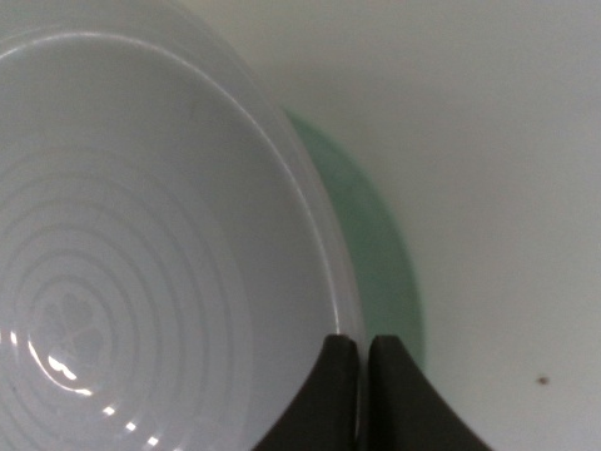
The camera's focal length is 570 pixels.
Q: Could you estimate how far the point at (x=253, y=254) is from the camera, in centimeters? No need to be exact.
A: 16 centimeters.
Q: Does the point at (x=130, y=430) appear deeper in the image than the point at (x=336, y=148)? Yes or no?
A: No.
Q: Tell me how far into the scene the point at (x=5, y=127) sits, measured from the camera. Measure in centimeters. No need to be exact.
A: 17 centimeters.
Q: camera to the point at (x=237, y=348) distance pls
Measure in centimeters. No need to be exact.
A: 16 centimeters.
